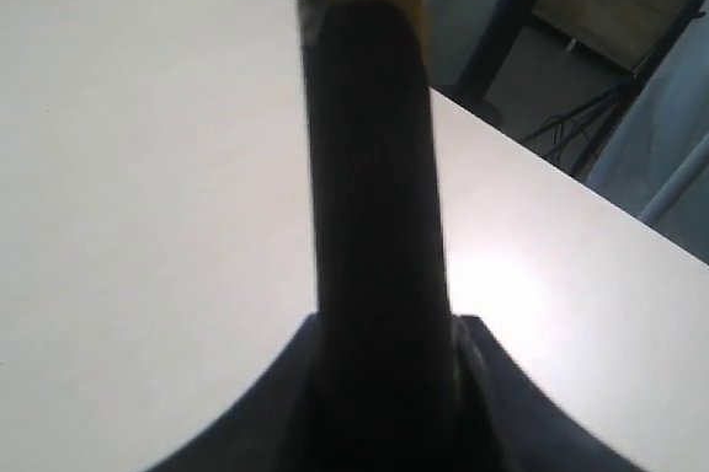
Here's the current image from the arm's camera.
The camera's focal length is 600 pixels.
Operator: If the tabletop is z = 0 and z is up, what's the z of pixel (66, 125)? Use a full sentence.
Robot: Pixel (66, 125) is 0.0 cm above the tabletop.
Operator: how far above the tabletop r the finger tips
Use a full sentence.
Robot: To bring its tips level with the tabletop, the hand must descend 17.8 cm.
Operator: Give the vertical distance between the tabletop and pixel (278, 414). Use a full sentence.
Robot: Relative to the tabletop, the height of pixel (278, 414) is 20.1 cm.
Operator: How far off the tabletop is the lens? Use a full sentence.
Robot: The camera is 26.6 cm above the tabletop.
